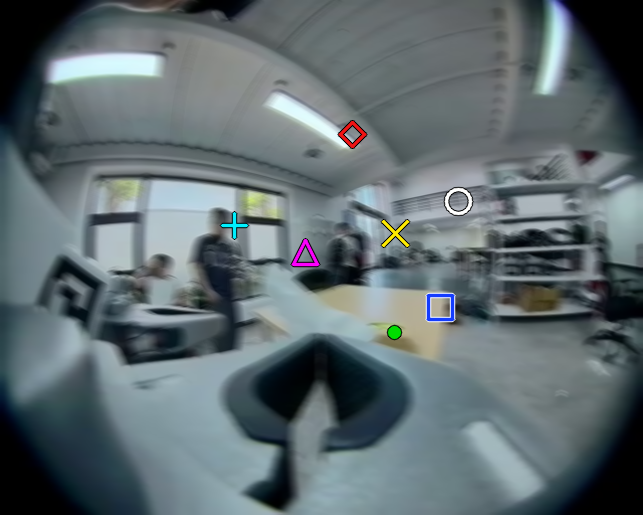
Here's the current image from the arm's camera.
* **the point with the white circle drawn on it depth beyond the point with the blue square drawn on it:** 2.6m.
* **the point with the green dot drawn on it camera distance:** 0.4m.
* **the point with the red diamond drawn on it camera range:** 1.8m.
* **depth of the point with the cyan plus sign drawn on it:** 2.3m.
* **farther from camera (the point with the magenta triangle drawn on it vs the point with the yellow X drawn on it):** The point with the yellow X drawn on it.
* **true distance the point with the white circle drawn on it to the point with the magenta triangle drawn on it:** 4.4m.
